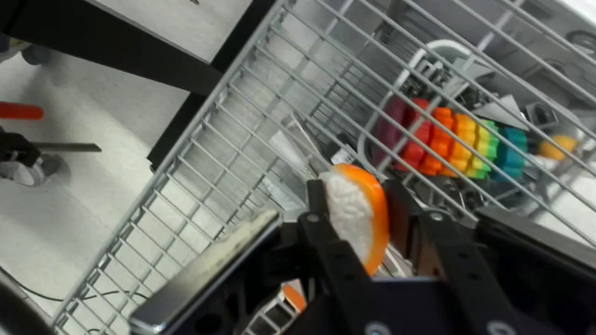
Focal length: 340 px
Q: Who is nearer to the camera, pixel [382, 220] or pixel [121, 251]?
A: pixel [382, 220]
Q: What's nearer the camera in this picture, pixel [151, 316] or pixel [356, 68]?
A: pixel [151, 316]
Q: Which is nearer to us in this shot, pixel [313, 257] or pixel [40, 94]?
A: pixel [313, 257]
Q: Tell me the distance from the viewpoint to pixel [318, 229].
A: approx. 12.3 centimeters
